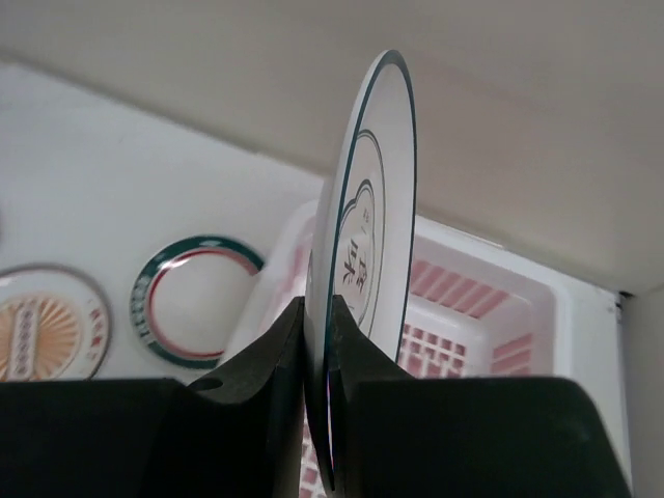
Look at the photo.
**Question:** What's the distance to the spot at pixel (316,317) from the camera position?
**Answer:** 4.6 inches

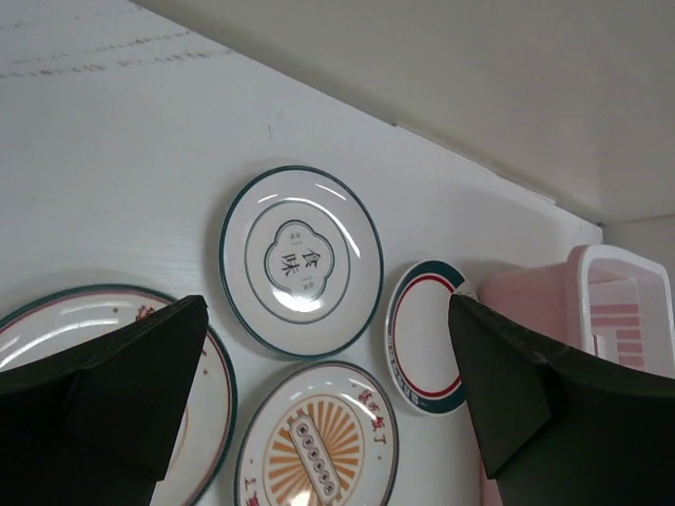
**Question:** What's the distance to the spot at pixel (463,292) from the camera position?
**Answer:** 20.8 inches

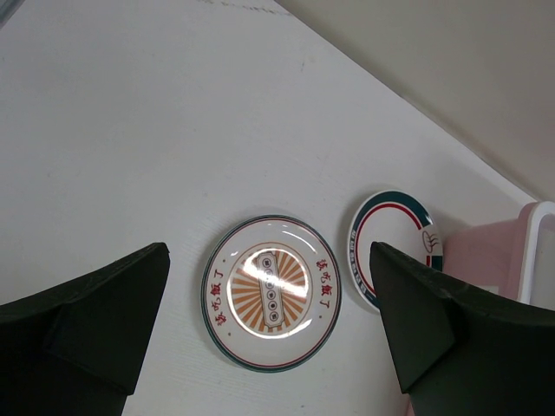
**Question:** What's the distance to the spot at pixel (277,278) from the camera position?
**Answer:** 16.1 inches

